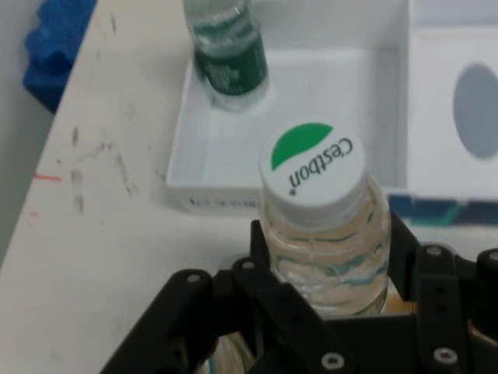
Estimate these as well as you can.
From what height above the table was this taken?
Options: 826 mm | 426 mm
426 mm
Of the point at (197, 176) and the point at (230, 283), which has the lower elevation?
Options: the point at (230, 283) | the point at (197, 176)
the point at (197, 176)
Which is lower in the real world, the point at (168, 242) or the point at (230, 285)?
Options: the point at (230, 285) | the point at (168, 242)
the point at (168, 242)
